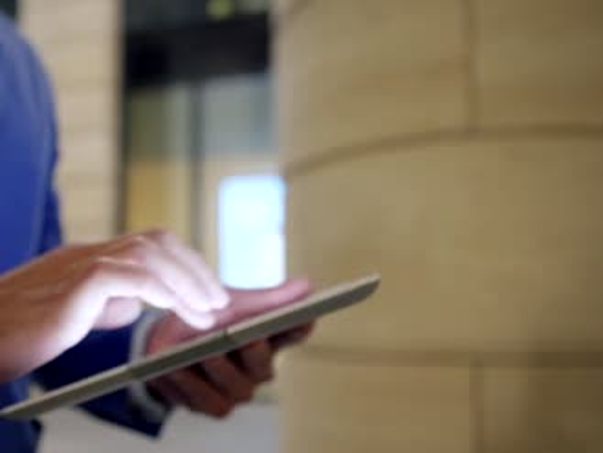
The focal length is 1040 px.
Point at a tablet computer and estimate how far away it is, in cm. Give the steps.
Pixel: (198, 349)
Opposite edges: (0, 415), (378, 283)
Size in pixels = √((378 - 0)² + (415 - 283)²) = 400 px
Real size ≈ 23.7 cm
Depth = focal length · real size / size in pixels = 1040 · 23.7 / 400 = 61.6 cm
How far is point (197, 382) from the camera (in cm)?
80.7
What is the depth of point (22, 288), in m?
0.609
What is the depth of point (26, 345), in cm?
59.8
